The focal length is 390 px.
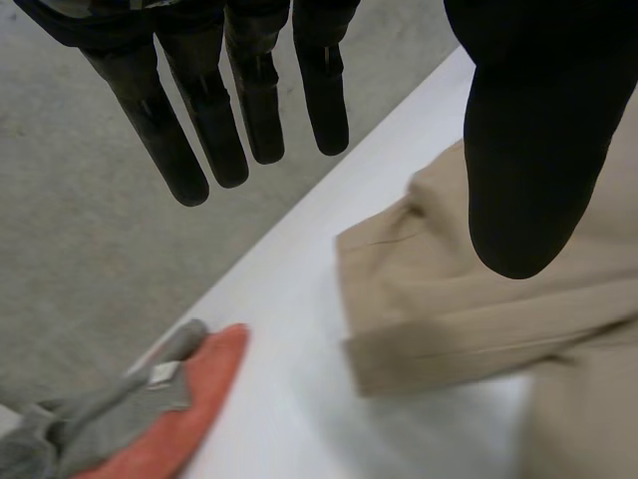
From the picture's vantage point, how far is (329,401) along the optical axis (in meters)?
0.315

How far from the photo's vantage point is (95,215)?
0.629m

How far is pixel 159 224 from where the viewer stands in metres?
0.672

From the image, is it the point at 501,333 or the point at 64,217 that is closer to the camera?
the point at 501,333

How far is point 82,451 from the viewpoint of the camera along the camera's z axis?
15.44 inches

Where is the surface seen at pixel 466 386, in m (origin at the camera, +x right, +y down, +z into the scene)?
(0.095, 0.093, 0.252)

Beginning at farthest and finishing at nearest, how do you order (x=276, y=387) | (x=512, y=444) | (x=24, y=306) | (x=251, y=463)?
(x=24, y=306)
(x=276, y=387)
(x=251, y=463)
(x=512, y=444)

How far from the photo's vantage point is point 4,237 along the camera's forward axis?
583 millimetres

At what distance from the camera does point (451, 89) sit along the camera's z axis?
685mm

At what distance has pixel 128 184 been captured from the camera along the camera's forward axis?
2.106 feet

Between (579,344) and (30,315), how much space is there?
0.724 m

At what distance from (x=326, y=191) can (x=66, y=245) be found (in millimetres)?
437

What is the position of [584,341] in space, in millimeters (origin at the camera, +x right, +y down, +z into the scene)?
(156, 58, 229)

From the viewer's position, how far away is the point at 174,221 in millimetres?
681

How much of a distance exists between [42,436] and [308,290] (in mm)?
311

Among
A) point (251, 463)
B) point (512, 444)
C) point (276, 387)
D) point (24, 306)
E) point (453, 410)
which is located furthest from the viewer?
point (24, 306)

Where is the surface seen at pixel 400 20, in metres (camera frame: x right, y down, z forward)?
(0.167, -0.462, 0.807)

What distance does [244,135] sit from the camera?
718 mm

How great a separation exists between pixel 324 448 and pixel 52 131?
1.971 feet

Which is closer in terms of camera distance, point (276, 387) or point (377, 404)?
point (377, 404)

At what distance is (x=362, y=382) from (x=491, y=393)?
0.327 ft

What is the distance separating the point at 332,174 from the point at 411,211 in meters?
0.364

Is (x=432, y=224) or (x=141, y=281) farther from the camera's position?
(x=141, y=281)
